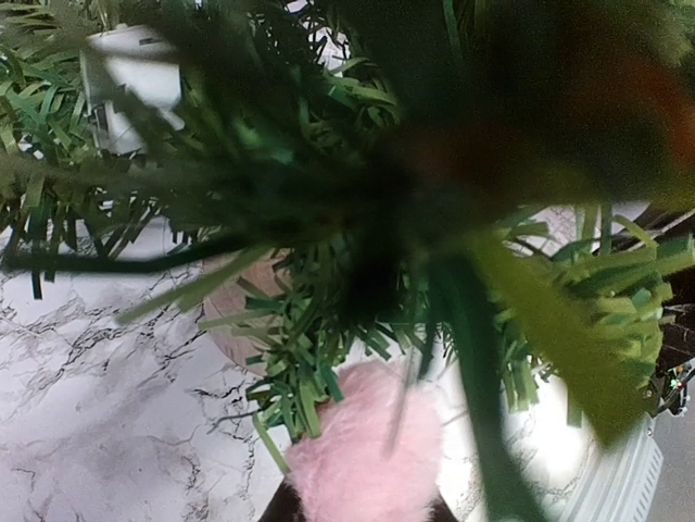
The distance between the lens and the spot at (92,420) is 161 mm.
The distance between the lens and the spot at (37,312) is 177 mm.
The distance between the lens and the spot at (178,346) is 206 mm.
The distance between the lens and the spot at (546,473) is 238 mm.
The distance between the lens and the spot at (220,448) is 182 mm.
